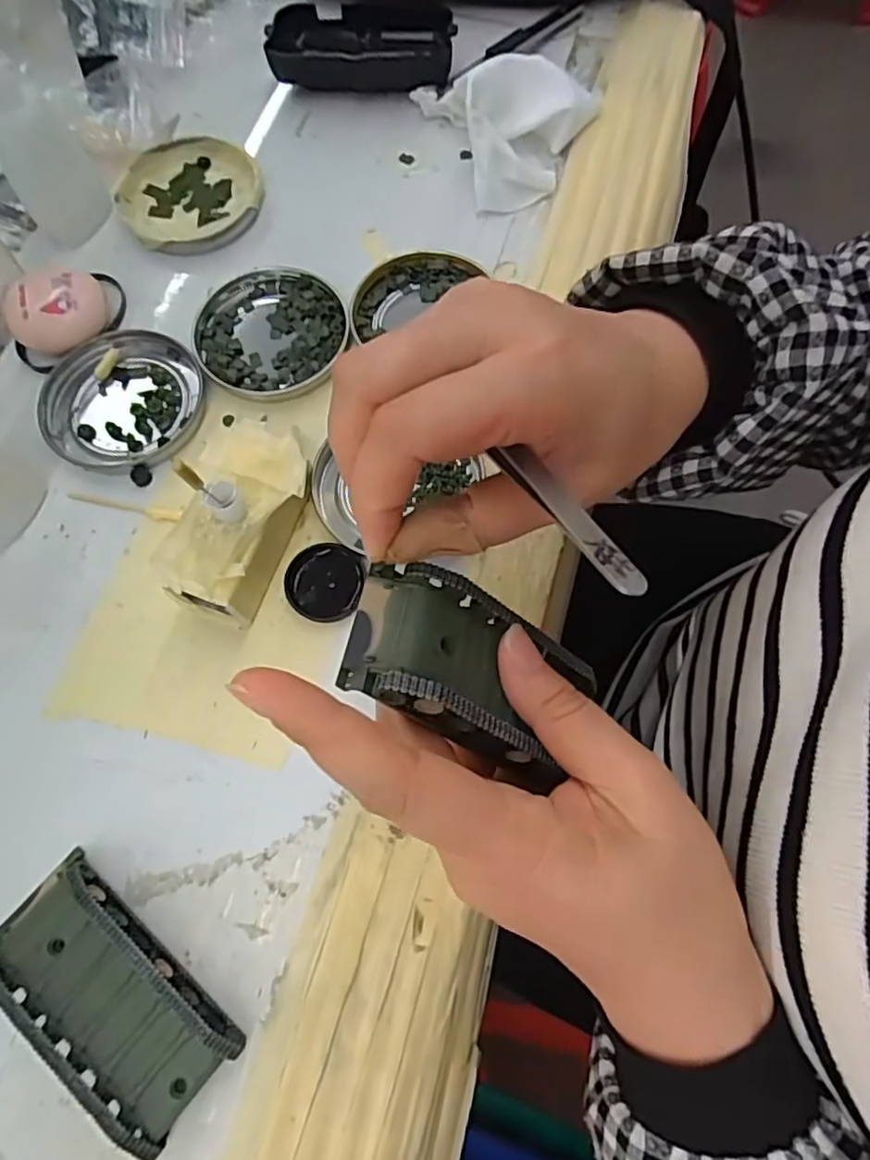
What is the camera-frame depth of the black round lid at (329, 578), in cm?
28.2
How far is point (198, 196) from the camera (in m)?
0.354
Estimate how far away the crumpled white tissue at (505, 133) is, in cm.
35.3
